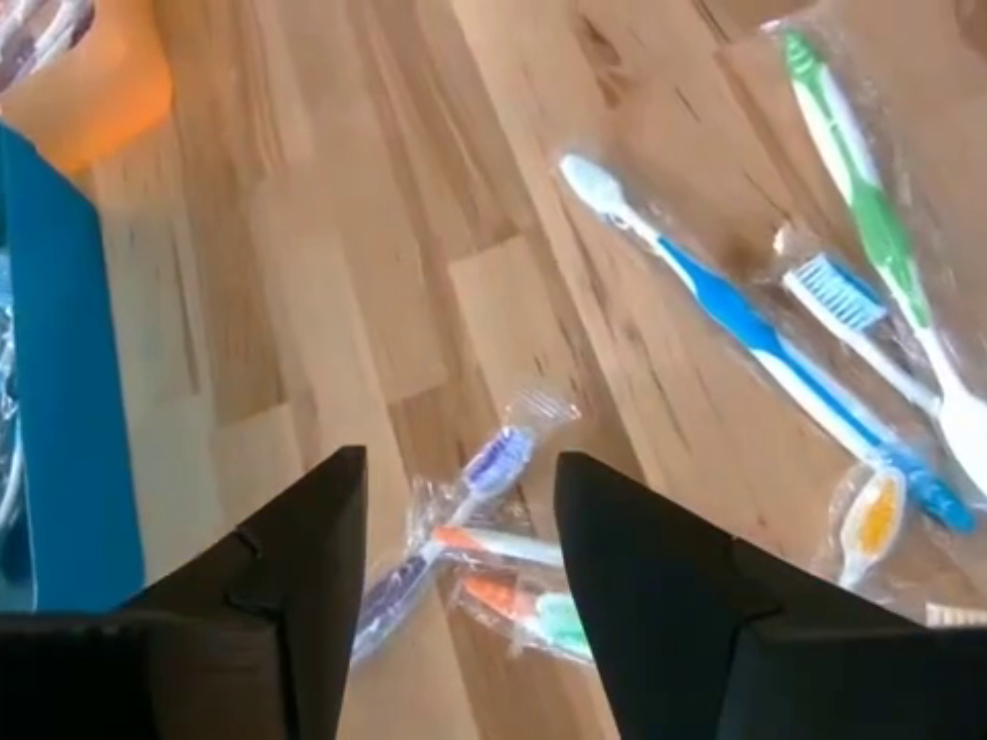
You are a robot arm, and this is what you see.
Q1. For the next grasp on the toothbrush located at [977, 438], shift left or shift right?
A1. right

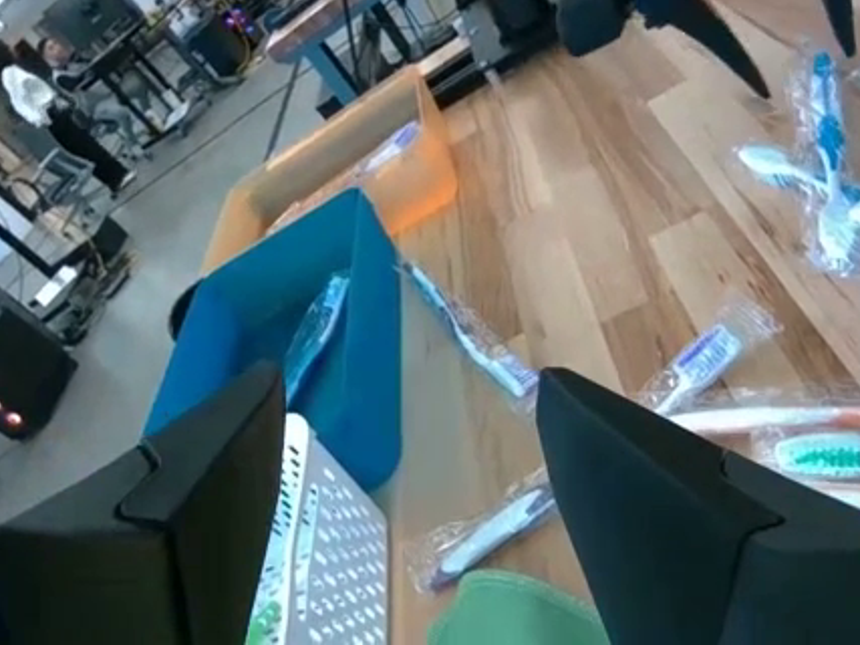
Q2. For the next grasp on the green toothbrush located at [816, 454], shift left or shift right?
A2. right

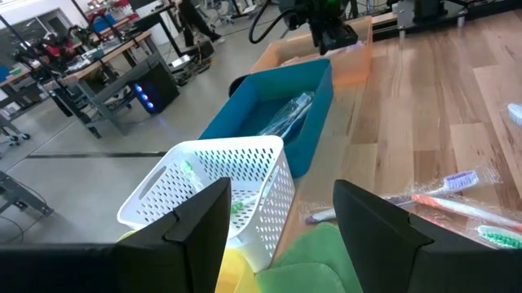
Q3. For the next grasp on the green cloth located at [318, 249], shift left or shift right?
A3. right

